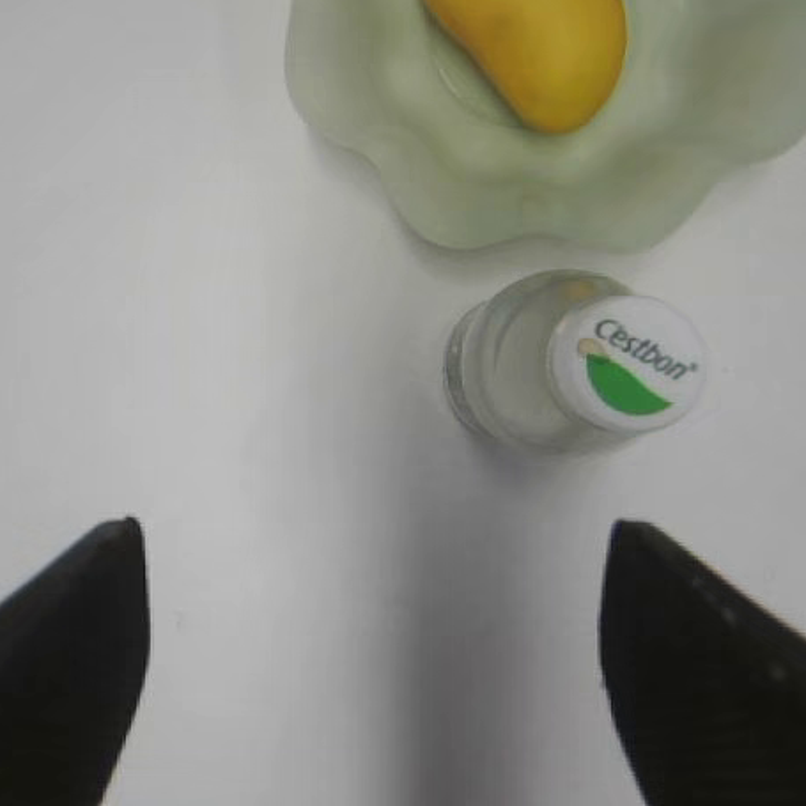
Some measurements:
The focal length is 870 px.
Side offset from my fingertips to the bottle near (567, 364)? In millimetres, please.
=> right 45mm
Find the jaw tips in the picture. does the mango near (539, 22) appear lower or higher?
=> higher
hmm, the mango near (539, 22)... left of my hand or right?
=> right
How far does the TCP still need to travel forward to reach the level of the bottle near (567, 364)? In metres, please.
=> 0.079m
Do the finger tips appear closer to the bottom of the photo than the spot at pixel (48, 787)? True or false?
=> false
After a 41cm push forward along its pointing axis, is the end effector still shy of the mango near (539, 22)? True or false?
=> false
